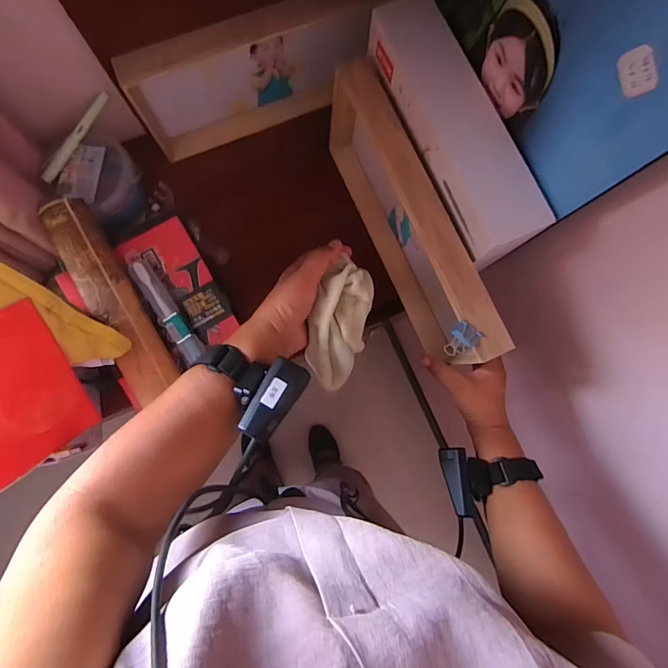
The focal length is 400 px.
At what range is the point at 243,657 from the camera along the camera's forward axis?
7.64 inches

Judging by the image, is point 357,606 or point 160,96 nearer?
point 357,606

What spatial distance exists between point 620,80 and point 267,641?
1.318 feet

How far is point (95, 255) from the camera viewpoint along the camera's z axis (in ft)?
1.530

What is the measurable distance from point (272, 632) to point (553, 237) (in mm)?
478

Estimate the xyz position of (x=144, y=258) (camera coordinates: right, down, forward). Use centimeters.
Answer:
(-24.9, -10.0, 51.0)

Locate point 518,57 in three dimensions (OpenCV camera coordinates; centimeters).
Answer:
(16.3, -24.6, 34.0)

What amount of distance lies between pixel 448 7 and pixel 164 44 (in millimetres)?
322

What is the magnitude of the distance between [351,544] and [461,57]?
17.64 inches

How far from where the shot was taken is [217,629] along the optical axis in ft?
0.645

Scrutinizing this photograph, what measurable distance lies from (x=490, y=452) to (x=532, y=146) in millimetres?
325

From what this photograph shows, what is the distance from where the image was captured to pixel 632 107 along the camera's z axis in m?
0.271

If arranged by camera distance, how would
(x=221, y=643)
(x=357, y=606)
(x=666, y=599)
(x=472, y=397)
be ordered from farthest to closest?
(x=666, y=599), (x=472, y=397), (x=357, y=606), (x=221, y=643)

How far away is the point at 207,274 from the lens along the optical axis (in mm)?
529

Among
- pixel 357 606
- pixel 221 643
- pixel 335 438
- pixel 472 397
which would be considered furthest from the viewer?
pixel 335 438

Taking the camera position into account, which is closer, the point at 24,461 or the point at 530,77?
the point at 530,77

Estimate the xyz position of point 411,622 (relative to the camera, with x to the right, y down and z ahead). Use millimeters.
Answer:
(39, 146, 218)

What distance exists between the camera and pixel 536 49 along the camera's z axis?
0.320 m

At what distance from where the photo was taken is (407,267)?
58.4 centimetres

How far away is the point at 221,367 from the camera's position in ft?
1.145

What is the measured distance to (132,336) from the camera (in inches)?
19.39

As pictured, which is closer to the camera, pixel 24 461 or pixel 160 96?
pixel 24 461

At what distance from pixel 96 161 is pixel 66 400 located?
31.3 cm
